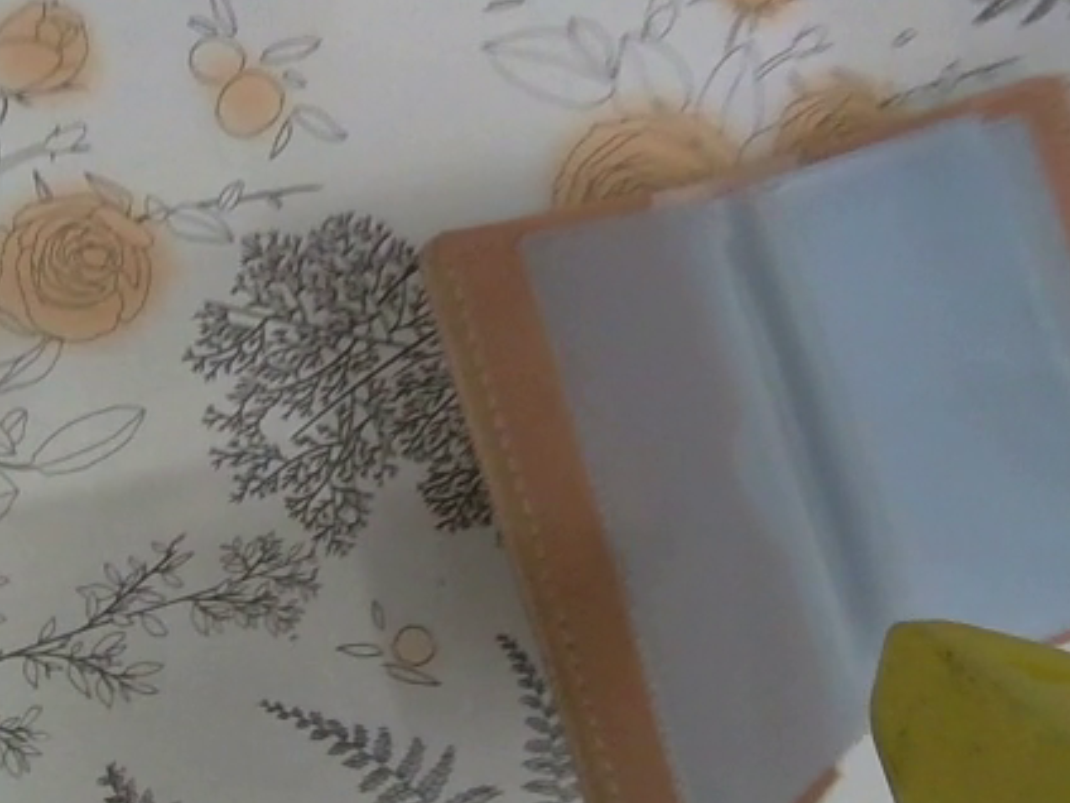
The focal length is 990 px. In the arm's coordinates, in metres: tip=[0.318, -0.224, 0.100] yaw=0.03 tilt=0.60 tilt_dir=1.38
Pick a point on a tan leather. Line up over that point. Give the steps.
Tan leather: pixel (480, 289)
Spot straight below the gripper: (356, 575)
Gap right in the picture ~ 0.013 m
Gap up in the picture ~ 0.044 m
Picture right, in the arm's axes = (cos(yaw), sin(yaw)) = (cos(0.03), sin(0.03)) = (1.000, 0.030)
Picture up, in the arm's axes = (-sin(yaw), cos(yaw)) = (-0.030, 1.000)
Move = gap right * picture right + gap up * picture up = 0.013 * (1.000, 0.030) + 0.044 * (-0.030, 1.000) = (0.012, 0.044) m
New position = tip + move = (0.318, -0.224) + (0.012, 0.044) = (0.330, -0.180) m
Distance to move = sqrt(0.012**2 + 0.044**2) = 0.046 m
Lined up to begin with (within 0.02 m)? 0.046 >= 0.02, so no
